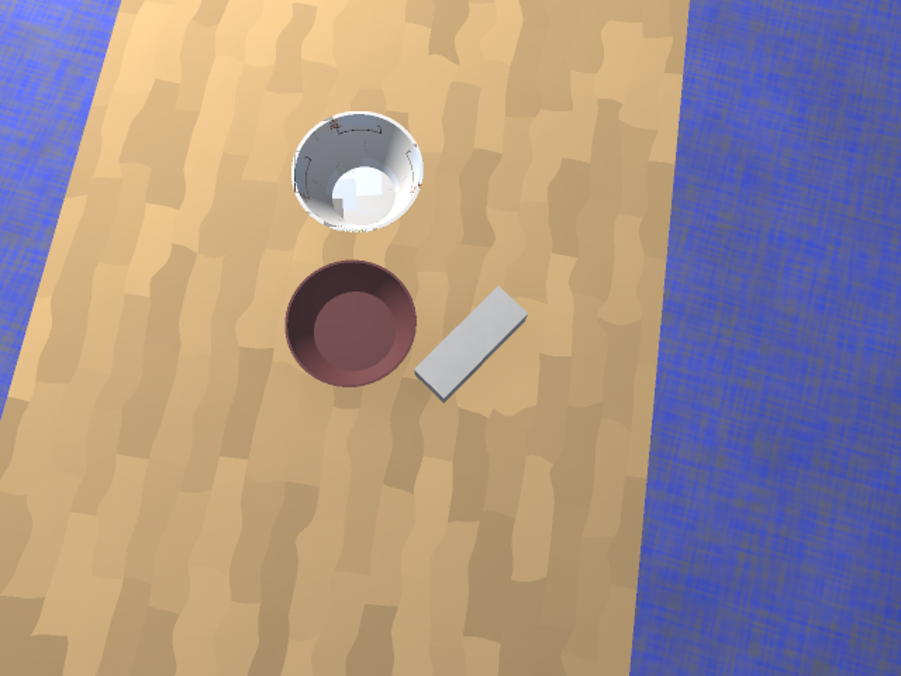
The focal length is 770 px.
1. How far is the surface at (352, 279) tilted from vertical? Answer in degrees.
35
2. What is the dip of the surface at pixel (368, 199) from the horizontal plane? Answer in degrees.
0
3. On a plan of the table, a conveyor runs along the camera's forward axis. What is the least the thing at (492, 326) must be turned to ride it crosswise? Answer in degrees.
46
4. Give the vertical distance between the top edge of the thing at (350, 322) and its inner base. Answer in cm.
2.3
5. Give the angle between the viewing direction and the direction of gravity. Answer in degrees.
14
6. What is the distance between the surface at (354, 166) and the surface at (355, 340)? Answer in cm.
12.6
